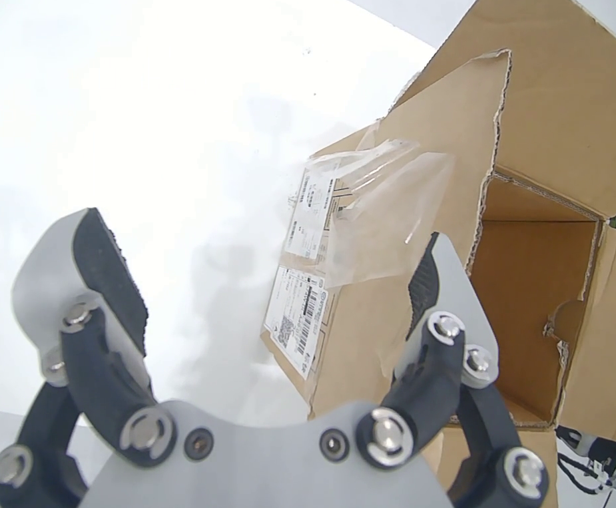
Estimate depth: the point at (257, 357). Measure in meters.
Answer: 0.404
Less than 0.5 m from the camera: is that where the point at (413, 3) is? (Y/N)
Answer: N
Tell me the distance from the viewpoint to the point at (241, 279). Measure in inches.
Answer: 15.1
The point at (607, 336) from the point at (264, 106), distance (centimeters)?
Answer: 47.5
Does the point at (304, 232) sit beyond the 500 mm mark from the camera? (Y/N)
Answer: N
